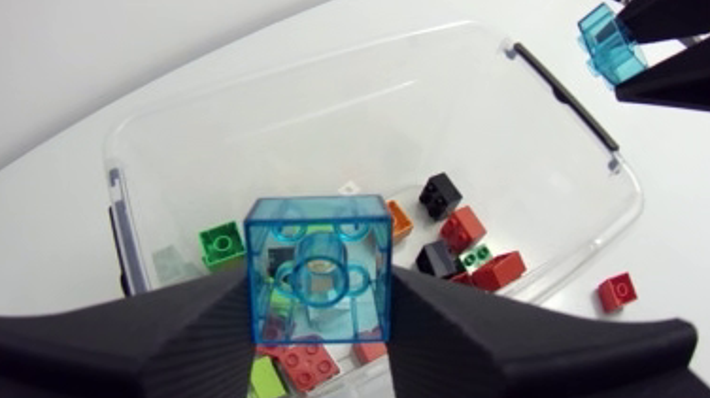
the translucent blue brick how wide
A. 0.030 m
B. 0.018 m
A.
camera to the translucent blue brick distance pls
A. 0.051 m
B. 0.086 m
B.
